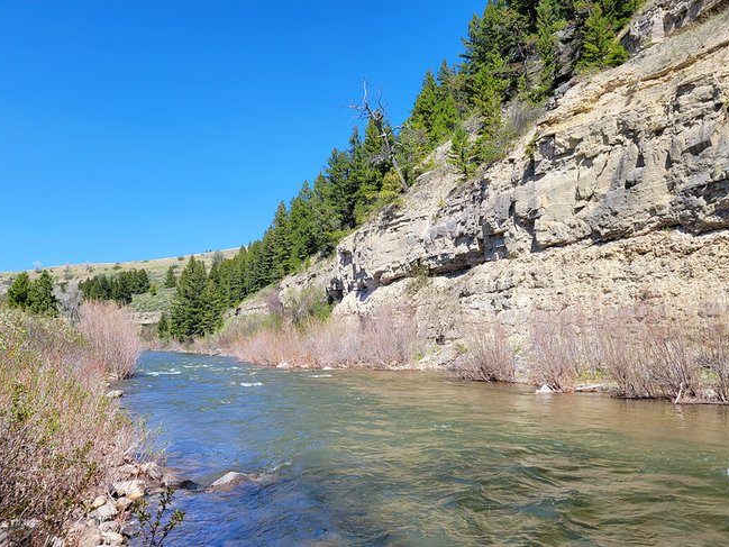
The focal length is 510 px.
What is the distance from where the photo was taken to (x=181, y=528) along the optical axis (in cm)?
550

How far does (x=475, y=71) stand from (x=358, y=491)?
1713 inches

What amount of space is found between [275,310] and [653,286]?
119ft

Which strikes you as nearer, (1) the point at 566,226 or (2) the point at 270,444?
(2) the point at 270,444

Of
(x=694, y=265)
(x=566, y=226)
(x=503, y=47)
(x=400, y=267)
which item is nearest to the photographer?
(x=694, y=265)

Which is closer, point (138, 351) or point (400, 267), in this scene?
point (138, 351)

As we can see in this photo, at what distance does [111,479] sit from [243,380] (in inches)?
667

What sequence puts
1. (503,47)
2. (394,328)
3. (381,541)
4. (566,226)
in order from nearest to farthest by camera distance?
(381,541), (566,226), (394,328), (503,47)

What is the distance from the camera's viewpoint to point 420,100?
1967 inches

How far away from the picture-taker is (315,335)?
30.1 m

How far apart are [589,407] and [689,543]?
7.76 metres

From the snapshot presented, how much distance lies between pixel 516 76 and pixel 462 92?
8091 mm

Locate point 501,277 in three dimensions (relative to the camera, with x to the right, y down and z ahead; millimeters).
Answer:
(6156, 202, 22956)

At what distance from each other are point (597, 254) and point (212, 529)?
57.7ft

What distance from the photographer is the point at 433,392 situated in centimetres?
1578

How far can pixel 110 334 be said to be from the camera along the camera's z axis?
21614 mm

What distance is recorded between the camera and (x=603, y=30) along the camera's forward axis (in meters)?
25.3

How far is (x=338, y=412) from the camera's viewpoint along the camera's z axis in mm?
13059

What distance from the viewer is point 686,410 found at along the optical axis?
11155 mm

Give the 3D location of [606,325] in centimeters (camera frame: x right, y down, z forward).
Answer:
(681, 146, 1442)

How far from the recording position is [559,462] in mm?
7531

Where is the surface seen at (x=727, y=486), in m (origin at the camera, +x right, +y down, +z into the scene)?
(4.32, 2.54, 6.11)

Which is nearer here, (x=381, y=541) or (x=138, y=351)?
(x=381, y=541)
